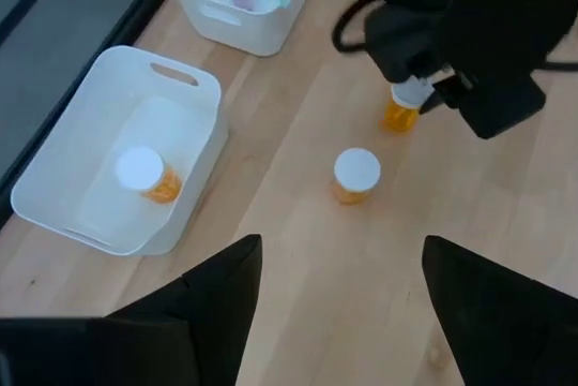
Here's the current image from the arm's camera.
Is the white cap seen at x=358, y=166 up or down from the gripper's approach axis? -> Down.
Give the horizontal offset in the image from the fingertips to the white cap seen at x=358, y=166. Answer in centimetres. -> Right 3.7 centimeters.
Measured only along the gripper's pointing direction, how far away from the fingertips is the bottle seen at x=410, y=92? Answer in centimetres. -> 28.1 centimeters.
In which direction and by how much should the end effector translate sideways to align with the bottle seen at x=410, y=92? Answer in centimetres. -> Right 9.4 centimeters.
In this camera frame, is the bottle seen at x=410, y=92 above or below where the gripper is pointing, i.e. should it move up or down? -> Up.
